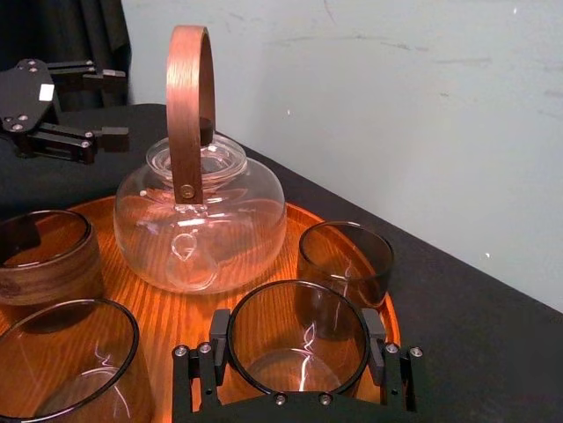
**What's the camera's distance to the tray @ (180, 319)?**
The distance from the camera to the tray @ (180, 319) is 249 millimetres.

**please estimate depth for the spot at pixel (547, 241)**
Measured from the camera, the spot at pixel (547, 241) is 280 millimetres away.

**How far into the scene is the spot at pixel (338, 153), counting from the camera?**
The z-distance from the camera to the spot at pixel (338, 153) is 423 millimetres.

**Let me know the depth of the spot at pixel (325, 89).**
The camera is separated from the spot at pixel (325, 89) by 408 millimetres.

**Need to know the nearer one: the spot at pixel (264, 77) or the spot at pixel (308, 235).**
Between the spot at pixel (308, 235) and the spot at pixel (264, 77), the nearer to the camera turns out to be the spot at pixel (308, 235).

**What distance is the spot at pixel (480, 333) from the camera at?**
The depth at the spot at pixel (480, 333) is 256 millimetres.

